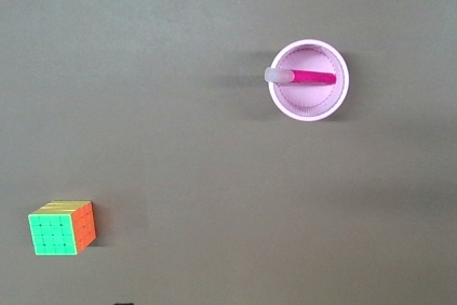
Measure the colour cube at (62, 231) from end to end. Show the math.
Physical size ≈ 7.5 cm
Opposite edges: (62, 201), (62, 254)
Size in pixels = 254 - 201 = 53 px
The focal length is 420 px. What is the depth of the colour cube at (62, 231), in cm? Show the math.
Distance from the camera = focal length × physical size / size in pixels = 420 × 7.5 / 53 = 59.4 cm
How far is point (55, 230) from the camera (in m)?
0.563
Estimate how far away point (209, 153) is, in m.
0.592
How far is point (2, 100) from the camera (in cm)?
58.0
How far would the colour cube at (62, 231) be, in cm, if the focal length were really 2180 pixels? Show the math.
Distance from the camera = focal length × physical size / size in pixels = 2180 × 7.5 / 53 = 308.5 cm
